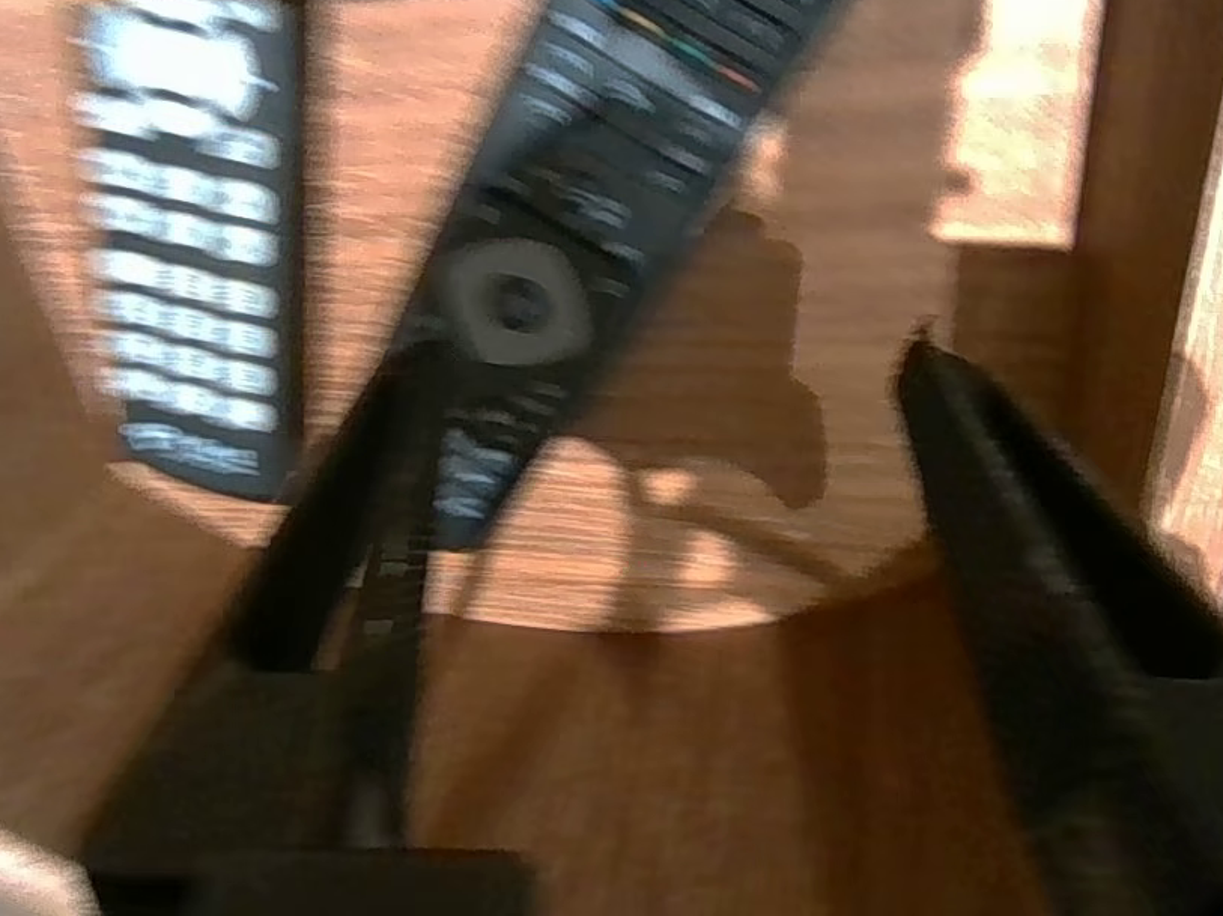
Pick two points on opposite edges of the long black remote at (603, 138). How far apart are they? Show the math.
Physical size ≈ 4.6 cm
Opposite edges: (510, 80), (715, 208)
Size in the image = sqrt((715 - 510)^2 + (208 - 80)^2) = 242 px
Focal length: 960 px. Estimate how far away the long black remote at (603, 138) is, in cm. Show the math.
Distance from the camera = focal length * physical size / size in the image = 960 * 4.6 / 242 = 18.2 cm
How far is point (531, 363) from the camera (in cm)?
21.1
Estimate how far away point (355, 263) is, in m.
0.222
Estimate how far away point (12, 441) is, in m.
0.245
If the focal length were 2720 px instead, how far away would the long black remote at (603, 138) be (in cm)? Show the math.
Distance from the camera = focal length * physical size / size in the image = 2720 * 4.6 / 242 = 51.7 cm
